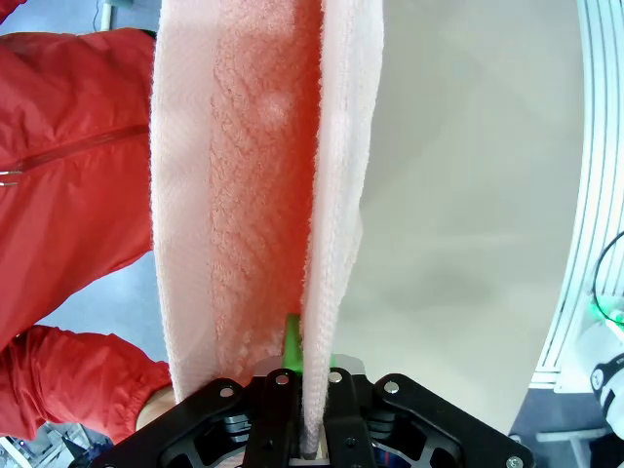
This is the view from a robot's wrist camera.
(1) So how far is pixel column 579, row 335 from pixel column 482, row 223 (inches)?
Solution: About 15.9 in
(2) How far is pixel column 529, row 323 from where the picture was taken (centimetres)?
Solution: About 46.0 cm
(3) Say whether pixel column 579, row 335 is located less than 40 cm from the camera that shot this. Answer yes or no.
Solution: No
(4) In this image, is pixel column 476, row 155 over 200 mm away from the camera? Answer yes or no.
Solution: Yes
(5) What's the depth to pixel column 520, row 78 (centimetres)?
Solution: About 37.1 cm
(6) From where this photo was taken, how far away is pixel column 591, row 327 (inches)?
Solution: About 21.3 in
